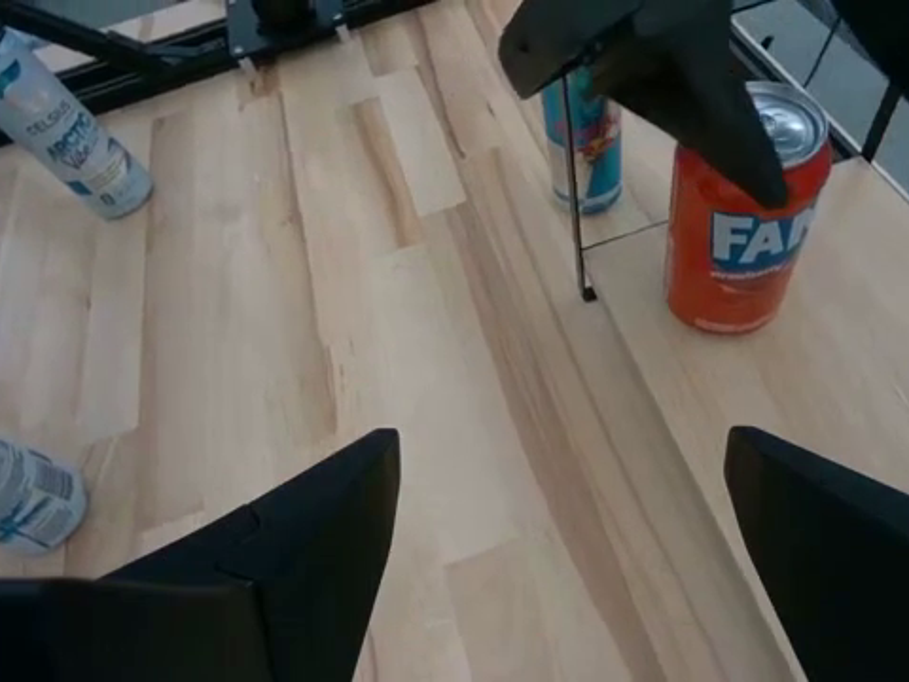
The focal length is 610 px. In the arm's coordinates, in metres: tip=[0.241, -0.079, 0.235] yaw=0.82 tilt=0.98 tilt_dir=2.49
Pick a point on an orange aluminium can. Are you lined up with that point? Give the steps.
Orange aluminium can: pixel (733, 239)
Spot straight below the gripper: (609, 654)
Error right in the picture ≈ 0.071 m
Error up in the picture ≈ 0.144 m
Picture right, in the arm's axes = (cos(yaw), sin(yaw)) = (cos(0.82), sin(0.82)) = (0.682, 0.731)
Picture up, in the arm's axes = (-sin(yaw), cos(yaw)) = (-0.731, 0.682)
Move = error right * picture right + error up * picture up = 0.071 * (0.682, 0.731) + 0.144 * (-0.731, 0.682) = (-0.057, 0.150) m
New position = tip + move = (0.241, -0.079) + (-0.057, 0.150) = (0.184, 0.071) m
Length of the move = sqrt((-0.057)^2 + 0.150^2) = 0.160 m
Lined up (within 0.02 m)? 0.160 >= 0.02, so no
